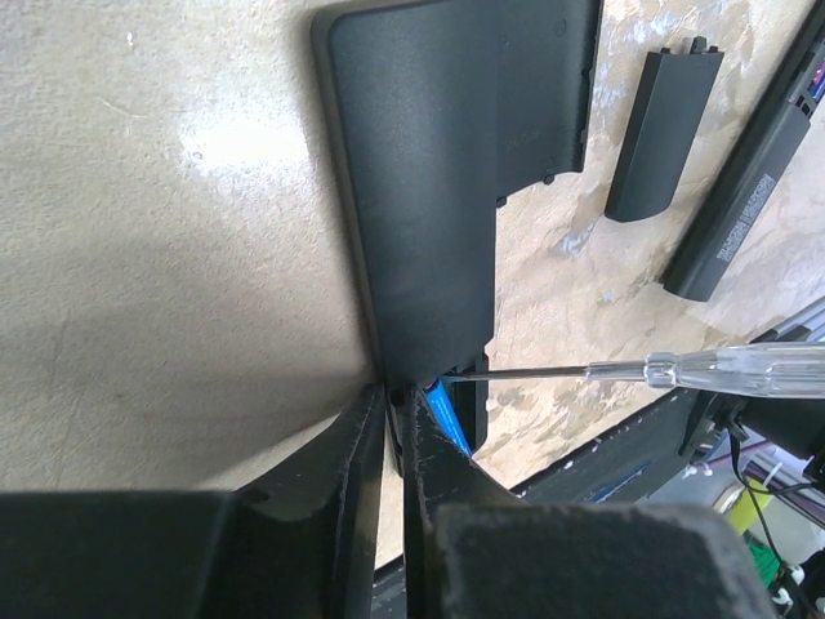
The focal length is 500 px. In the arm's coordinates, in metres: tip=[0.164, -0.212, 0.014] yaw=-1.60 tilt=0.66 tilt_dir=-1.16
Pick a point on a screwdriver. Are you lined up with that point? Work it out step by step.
Screwdriver: pixel (771, 368)
Where the gripper would land, going straight down: (393, 396)
Gap right in the picture: about 0.060 m
Gap up in the picture: about 0.029 m
Picture right, in the arm's axes = (cos(yaw), sin(yaw)) = (cos(-1.60), sin(-1.60)) = (-0.029, -1.000)
Picture up, in the arm's axes = (-sin(yaw), cos(yaw)) = (1.000, -0.029)
Move = gap right * picture right + gap up * picture up = 0.060 * (-0.029, -1.000) + 0.029 * (1.000, -0.029) = (0.027, -0.061) m
Goal = tip + move = (0.164, -0.212) + (0.027, -0.061) = (0.191, -0.273) m
Distance to move = sqrt(0.027^2 + (-0.061)^2) = 0.067 m
Lined up (within 0.02 m)? 0.067 >= 0.02, so no
